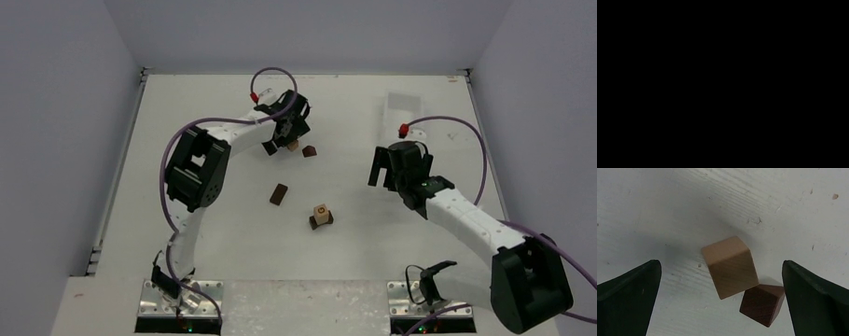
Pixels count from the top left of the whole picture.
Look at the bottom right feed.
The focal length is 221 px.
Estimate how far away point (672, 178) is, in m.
0.150
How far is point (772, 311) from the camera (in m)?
0.188
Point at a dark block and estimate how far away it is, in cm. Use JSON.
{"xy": [761, 304], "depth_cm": 19.1}
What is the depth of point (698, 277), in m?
0.180
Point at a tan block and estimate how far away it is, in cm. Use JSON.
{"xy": [729, 266], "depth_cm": 14.9}
